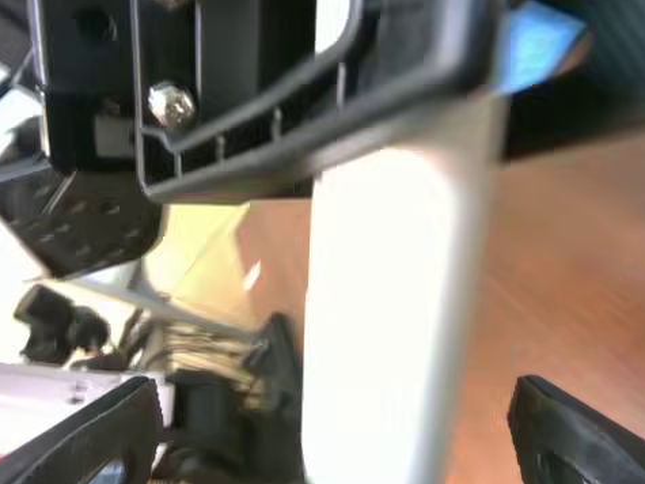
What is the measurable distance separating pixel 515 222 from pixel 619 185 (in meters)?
0.081

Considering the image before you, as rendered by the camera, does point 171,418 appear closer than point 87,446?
No

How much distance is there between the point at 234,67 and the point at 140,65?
0.024 meters

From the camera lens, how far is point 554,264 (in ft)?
1.058

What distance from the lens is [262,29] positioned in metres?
0.079

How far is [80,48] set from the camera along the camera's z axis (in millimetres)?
103

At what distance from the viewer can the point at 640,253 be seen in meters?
0.278

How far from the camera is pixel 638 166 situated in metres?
0.300

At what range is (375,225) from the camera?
6.1cm

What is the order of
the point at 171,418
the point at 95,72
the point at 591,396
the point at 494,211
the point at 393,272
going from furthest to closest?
the point at 494,211
the point at 171,418
the point at 591,396
the point at 95,72
the point at 393,272

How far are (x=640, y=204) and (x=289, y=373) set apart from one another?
0.317 meters

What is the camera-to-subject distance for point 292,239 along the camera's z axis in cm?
59.7

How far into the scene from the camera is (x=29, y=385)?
0.304 m

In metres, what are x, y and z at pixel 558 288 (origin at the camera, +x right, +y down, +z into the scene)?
(0.169, 0.033, 0.313)

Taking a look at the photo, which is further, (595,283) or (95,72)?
(595,283)

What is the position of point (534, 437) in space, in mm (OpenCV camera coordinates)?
(39, 36, 80)

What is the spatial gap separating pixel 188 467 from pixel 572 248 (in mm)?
330

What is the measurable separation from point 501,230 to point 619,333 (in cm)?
12.9

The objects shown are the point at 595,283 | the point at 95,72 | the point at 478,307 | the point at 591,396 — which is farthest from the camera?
the point at 478,307

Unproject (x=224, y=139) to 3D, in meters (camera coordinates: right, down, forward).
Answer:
(-0.018, -0.019, 0.081)

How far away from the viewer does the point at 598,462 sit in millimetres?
64
